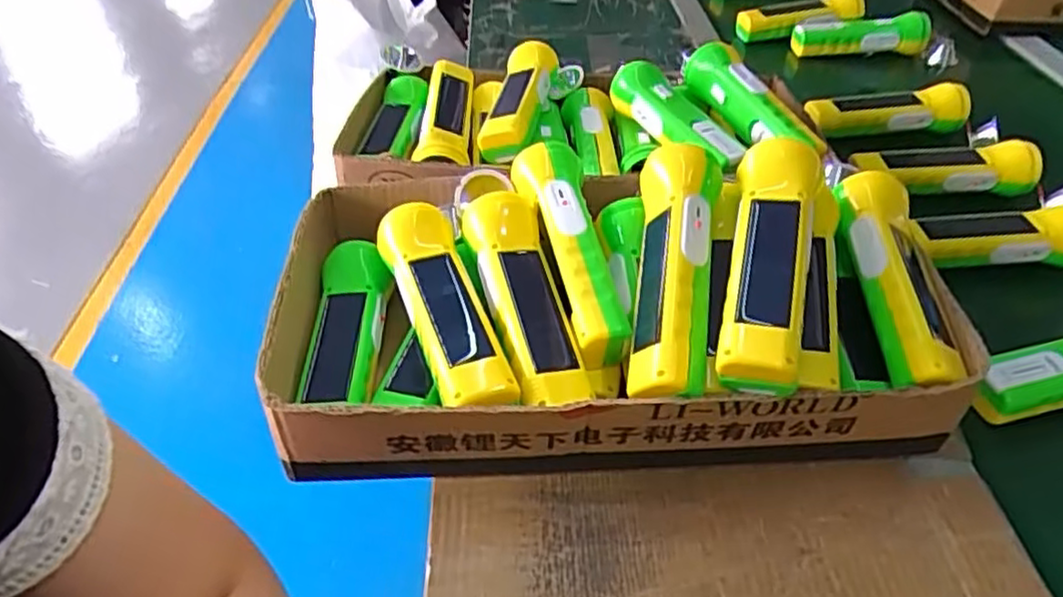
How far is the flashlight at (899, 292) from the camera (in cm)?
45.3
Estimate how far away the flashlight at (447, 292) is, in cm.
43.2
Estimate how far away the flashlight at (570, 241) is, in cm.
46.3
